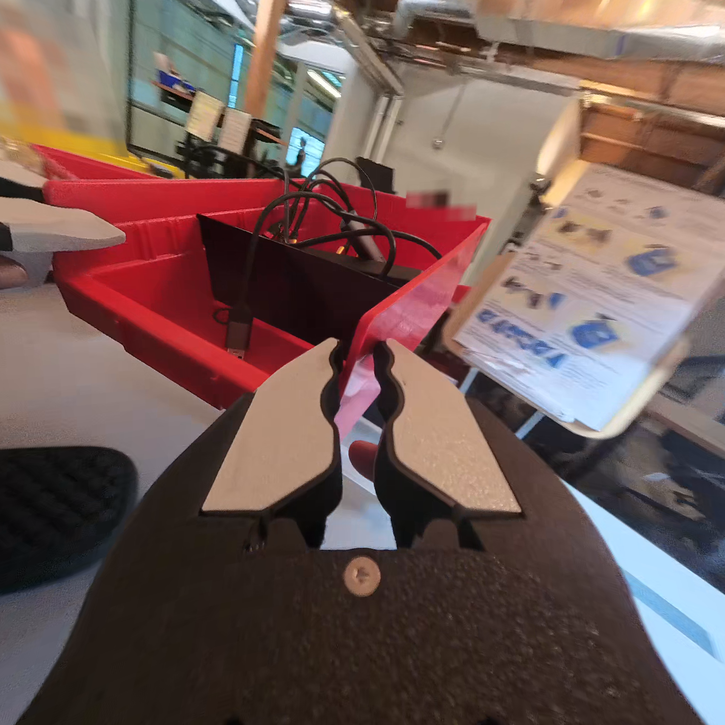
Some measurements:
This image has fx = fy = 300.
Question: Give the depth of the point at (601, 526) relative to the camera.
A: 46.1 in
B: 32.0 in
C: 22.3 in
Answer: C

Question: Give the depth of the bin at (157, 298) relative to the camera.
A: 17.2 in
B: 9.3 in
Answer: B

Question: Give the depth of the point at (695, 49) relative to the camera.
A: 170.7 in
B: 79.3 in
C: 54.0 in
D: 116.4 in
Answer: B

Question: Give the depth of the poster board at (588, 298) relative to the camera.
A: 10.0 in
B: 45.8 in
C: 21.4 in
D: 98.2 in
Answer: C

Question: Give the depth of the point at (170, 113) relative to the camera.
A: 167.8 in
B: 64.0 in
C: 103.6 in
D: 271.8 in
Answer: A

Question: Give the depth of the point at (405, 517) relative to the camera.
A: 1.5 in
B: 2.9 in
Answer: B

